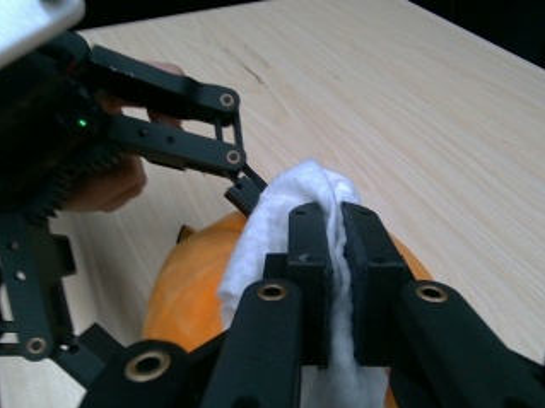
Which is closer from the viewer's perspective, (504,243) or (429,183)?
(504,243)

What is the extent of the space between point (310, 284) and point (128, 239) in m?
0.208

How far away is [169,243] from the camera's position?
0.253m

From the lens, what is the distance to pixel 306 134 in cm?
33.9

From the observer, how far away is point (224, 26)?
488mm

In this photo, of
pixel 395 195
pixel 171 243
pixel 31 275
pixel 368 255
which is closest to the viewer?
pixel 368 255

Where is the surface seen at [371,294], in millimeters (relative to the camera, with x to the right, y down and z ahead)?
(20, 18, 73)

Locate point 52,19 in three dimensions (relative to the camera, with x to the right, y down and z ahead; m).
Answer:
(-0.044, -0.037, 0.076)

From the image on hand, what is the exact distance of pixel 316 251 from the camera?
0.076 meters

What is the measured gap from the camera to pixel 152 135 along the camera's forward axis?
135mm

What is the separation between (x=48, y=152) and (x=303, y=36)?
424mm

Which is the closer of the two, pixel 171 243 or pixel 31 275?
pixel 31 275

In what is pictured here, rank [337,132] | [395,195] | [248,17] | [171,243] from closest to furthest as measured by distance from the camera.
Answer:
[171,243] < [395,195] < [337,132] < [248,17]

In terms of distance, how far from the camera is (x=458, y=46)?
0.482 metres

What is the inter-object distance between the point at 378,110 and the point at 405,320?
13.31 inches

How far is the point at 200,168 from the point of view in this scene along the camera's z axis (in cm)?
14.7

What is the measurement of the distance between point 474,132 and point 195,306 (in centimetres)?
34.1

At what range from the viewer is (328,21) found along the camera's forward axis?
1.691 feet

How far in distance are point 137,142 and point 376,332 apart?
103 millimetres

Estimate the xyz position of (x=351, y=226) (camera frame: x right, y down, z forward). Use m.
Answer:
(0.019, 0.005, 0.089)

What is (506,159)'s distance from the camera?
32.5 cm

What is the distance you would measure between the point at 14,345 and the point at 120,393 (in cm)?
10.0

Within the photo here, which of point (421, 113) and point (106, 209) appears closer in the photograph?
point (106, 209)
